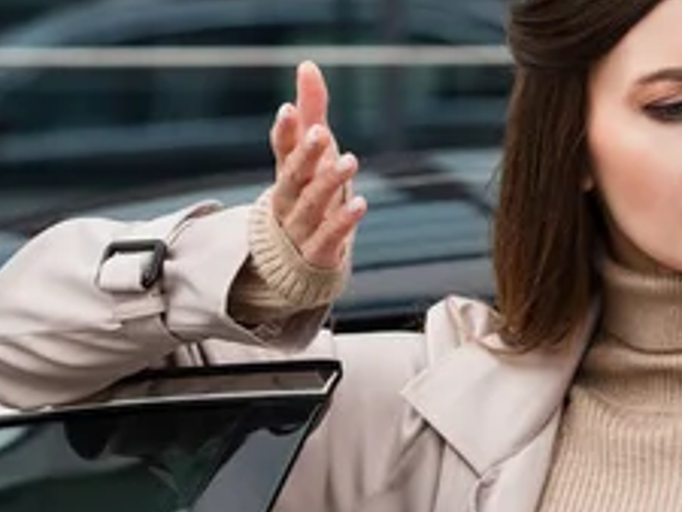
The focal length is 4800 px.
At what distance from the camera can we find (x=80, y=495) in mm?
3901

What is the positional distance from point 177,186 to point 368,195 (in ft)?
1.28

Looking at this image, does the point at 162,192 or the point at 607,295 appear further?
the point at 162,192

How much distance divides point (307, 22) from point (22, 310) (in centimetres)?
821

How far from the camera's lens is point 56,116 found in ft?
38.8

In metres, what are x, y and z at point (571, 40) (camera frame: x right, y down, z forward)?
(0.16, -0.15, 3.33)

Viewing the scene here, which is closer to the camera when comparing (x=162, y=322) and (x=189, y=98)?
(x=162, y=322)

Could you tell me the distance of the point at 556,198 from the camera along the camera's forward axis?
3.42m

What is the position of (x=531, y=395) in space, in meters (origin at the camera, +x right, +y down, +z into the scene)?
(0.14, 0.10, 3.43)

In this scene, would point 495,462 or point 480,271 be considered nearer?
point 495,462

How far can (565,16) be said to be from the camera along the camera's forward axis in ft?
10.9

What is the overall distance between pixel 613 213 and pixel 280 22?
27.0ft

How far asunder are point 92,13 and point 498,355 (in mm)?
8827

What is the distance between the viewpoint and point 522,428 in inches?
134

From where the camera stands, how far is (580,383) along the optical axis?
3.49 metres

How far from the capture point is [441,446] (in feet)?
11.3

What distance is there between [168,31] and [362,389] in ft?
28.6

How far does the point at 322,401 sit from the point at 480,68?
7.14 meters

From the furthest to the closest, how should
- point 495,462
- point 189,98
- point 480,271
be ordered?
point 189,98
point 480,271
point 495,462

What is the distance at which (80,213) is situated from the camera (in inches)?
178

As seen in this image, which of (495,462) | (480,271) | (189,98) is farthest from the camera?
(189,98)

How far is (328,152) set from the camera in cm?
331

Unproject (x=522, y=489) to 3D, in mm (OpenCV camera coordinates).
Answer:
(128, 164, 3367)
